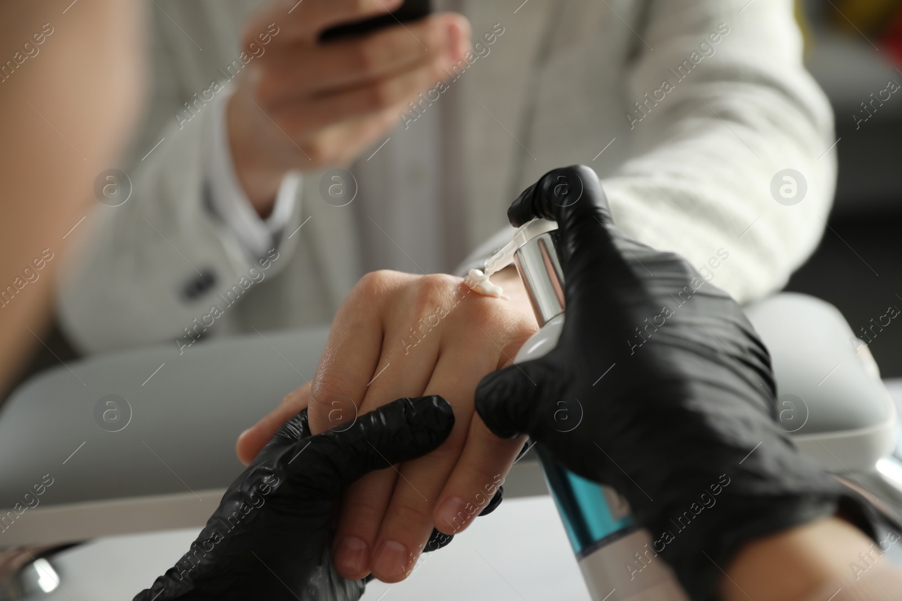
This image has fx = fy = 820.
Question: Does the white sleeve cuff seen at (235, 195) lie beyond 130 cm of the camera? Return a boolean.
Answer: False

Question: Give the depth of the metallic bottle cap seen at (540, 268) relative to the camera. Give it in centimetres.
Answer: 23.4 cm.

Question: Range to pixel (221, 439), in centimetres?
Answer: 32.8 cm.

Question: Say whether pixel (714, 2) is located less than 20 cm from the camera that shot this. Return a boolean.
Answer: False

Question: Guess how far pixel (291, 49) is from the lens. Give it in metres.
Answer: 0.483 m.

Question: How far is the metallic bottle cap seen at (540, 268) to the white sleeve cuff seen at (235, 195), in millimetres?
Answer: 358 mm.

